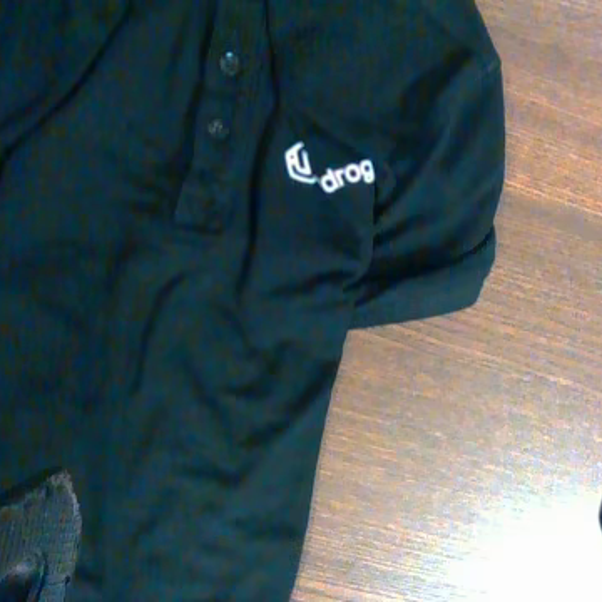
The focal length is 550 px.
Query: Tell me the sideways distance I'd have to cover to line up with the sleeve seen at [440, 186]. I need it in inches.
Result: right 2.1
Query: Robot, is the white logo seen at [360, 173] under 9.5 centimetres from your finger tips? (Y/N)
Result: N
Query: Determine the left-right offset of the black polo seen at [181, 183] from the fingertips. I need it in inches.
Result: left 3.4
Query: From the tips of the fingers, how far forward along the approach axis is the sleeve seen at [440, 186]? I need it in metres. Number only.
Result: 0.221
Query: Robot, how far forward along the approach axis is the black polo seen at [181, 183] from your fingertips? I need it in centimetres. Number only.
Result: 21.7
